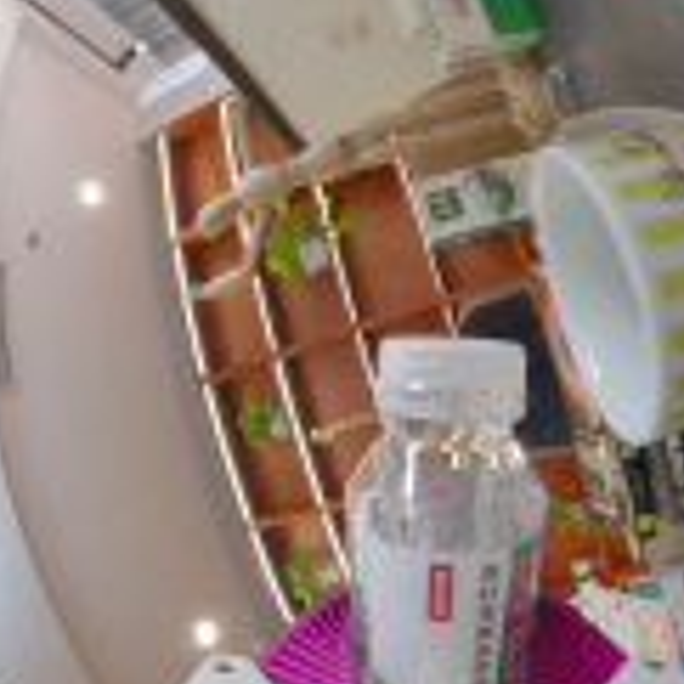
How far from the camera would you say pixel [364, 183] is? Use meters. 2.637
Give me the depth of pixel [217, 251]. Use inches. 112.8
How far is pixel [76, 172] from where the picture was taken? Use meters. 2.272
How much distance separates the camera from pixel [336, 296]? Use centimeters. 262.7
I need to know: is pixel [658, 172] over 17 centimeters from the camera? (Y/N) N.
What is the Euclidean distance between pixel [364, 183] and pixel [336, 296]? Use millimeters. 648
